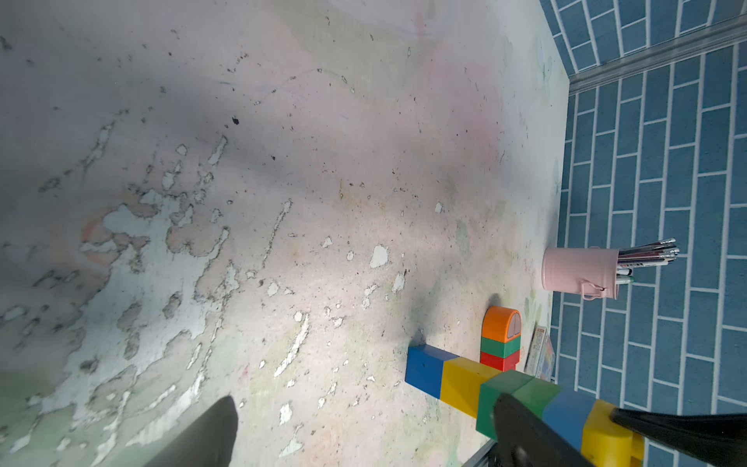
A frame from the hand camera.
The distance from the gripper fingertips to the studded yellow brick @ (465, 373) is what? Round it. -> Roughly 15 cm.
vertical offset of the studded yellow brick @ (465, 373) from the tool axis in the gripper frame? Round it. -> The gripper's vertical error to the studded yellow brick @ (465, 373), expressed in its own frame, is 10 cm down.
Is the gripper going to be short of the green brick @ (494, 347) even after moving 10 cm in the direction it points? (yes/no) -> yes
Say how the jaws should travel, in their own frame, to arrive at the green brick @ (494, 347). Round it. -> The hand-frame displacement from the fingertips to the green brick @ (494, 347) is 17 cm to the right, 18 cm down and 20 cm forward.
